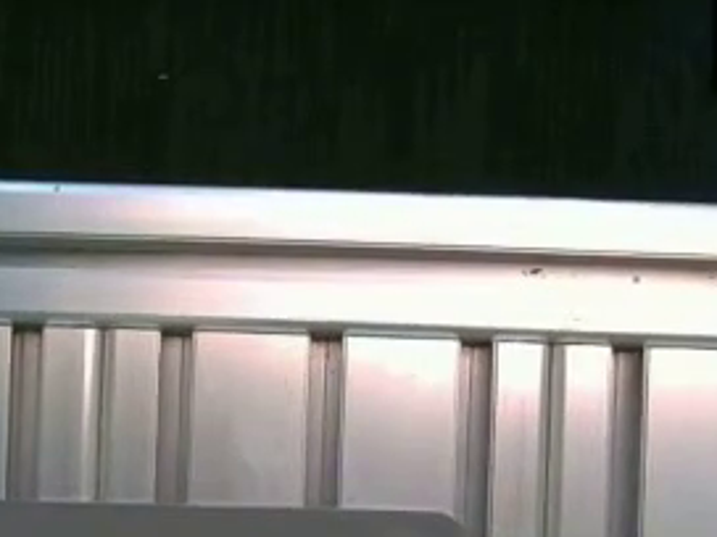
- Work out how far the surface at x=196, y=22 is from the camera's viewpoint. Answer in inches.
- It's 44.1 in away.
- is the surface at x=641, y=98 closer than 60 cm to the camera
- no
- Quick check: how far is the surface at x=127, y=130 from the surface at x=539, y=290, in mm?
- That's roughly 882 mm.
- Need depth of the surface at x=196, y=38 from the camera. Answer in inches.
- 44.0 in or so.
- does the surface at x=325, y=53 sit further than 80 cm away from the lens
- yes
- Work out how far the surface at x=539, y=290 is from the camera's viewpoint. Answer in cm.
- About 28.0 cm from the camera.
